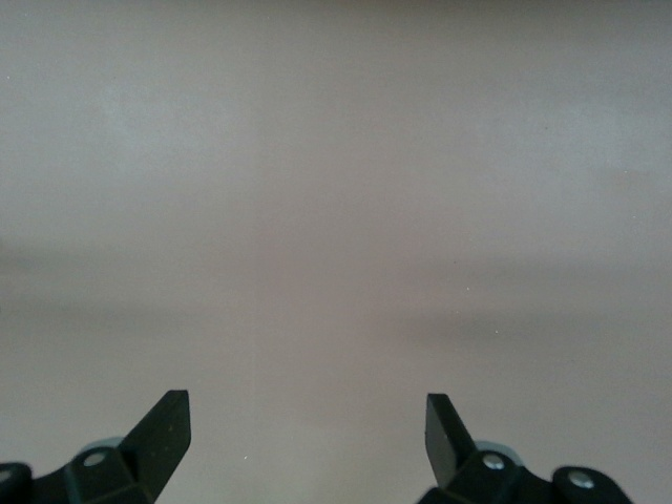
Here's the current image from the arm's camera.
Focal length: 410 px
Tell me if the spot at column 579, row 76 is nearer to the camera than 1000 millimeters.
Yes
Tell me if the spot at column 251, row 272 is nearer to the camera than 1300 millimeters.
Yes
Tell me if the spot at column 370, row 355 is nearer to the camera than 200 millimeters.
No
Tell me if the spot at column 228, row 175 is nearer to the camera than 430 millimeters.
No
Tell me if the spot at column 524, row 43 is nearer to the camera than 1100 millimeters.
Yes
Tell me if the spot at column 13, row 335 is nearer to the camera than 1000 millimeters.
Yes
